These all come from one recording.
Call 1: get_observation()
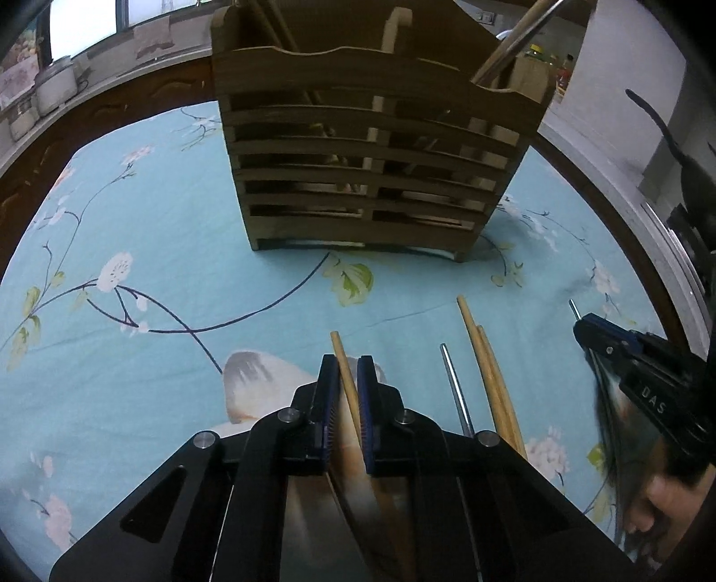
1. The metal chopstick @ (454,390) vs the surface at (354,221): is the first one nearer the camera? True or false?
True
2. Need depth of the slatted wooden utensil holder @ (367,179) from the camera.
0.126m
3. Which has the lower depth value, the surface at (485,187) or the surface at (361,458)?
The surface at (361,458)
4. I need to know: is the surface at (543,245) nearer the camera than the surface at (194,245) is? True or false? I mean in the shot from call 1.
False
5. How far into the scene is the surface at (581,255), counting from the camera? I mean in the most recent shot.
0.203m
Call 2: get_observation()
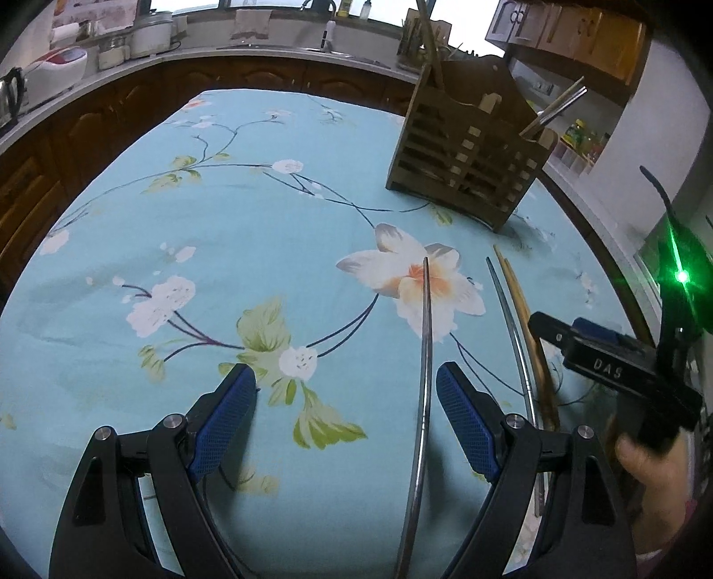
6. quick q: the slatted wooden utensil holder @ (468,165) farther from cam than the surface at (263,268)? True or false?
True
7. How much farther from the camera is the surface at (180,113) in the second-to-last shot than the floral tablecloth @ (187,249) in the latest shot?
0.128m
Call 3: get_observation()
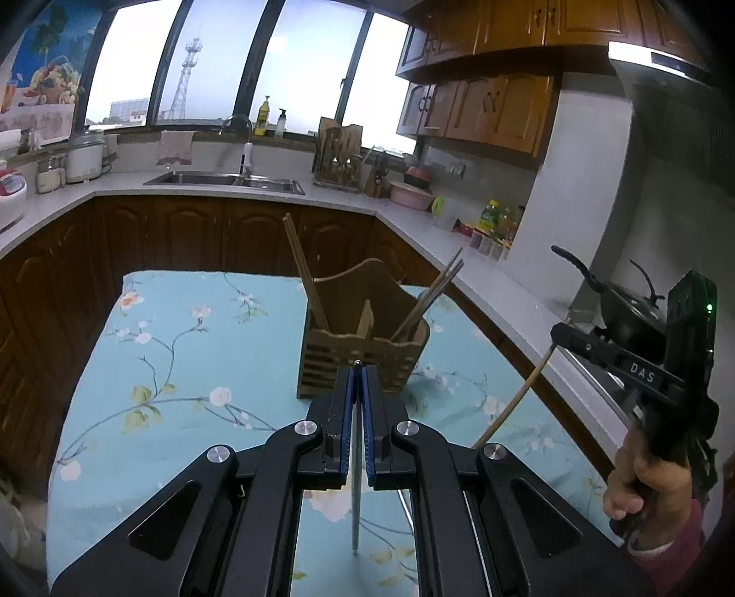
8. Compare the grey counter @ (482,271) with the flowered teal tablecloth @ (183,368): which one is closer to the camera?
The flowered teal tablecloth
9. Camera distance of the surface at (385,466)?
0.061m
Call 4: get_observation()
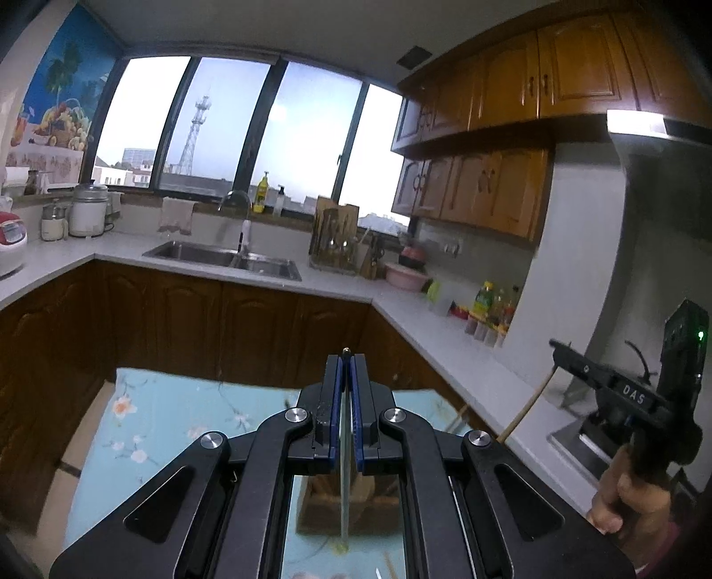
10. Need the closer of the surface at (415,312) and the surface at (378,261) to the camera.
The surface at (415,312)
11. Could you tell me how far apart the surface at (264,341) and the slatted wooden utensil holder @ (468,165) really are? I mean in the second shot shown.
0.241m
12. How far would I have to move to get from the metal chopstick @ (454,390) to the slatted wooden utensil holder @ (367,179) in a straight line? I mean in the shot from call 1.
0.113m
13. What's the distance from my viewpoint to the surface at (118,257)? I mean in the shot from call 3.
1.039m
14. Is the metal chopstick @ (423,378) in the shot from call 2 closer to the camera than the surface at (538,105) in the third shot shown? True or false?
True
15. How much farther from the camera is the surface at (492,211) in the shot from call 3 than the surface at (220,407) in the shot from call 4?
0.758m
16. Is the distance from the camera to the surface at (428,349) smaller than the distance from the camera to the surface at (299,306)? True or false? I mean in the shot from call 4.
True
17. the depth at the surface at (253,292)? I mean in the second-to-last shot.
0.555m
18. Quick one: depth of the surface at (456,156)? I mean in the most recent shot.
1.240m
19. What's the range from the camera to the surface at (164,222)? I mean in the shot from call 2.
0.172m
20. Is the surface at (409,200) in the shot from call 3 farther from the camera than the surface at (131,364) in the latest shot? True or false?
True
